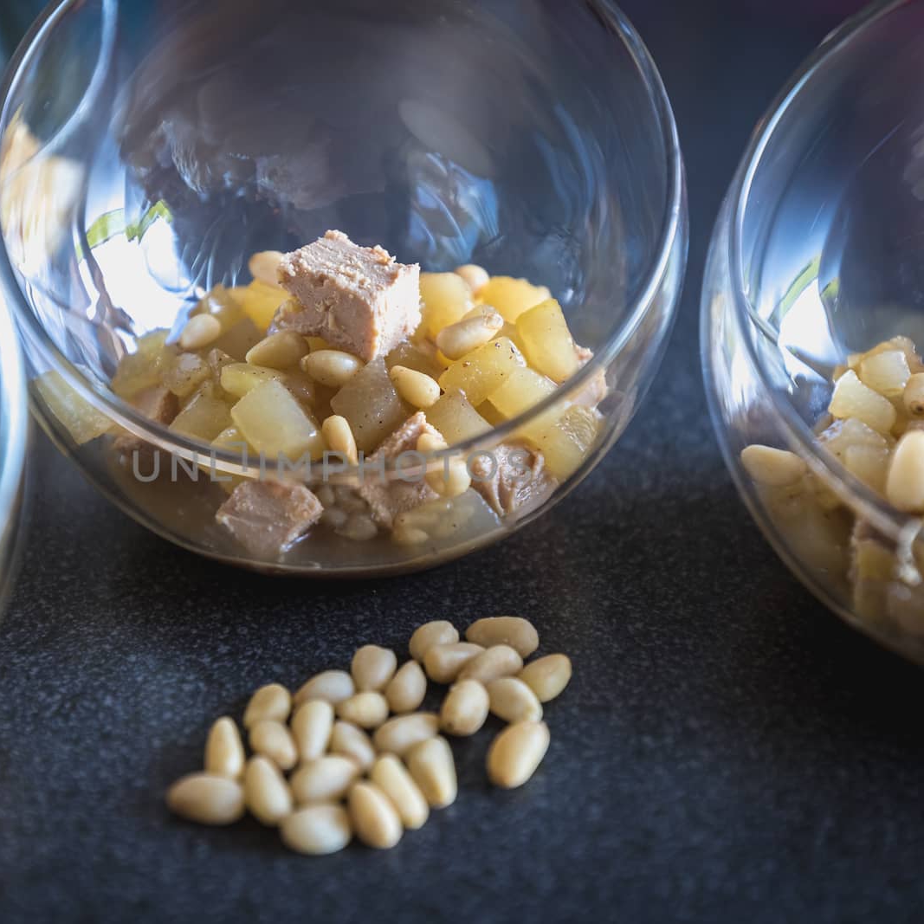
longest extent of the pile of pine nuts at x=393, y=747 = 6.2 cm.
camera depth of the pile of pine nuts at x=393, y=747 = 28.1 cm.
